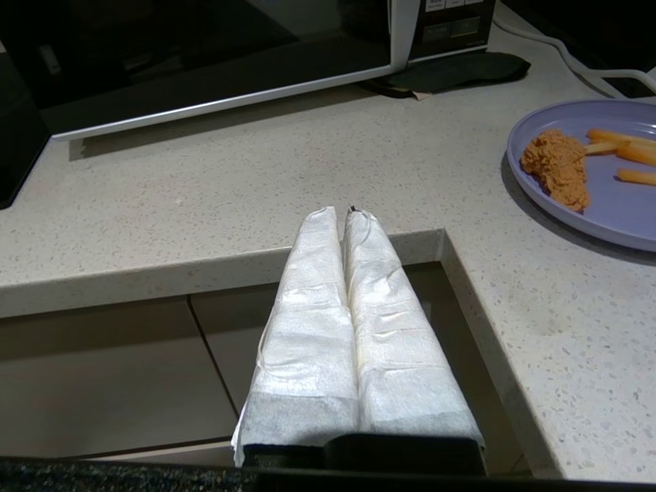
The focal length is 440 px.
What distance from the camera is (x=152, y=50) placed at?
384 mm

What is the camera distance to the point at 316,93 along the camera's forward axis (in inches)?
19.51

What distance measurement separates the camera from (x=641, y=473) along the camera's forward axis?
0.22 m

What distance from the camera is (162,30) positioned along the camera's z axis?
0.38m

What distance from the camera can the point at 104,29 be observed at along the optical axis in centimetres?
36.0

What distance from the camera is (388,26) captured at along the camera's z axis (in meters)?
0.44

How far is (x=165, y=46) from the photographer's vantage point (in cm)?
38.6

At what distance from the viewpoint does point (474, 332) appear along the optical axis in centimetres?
29.4
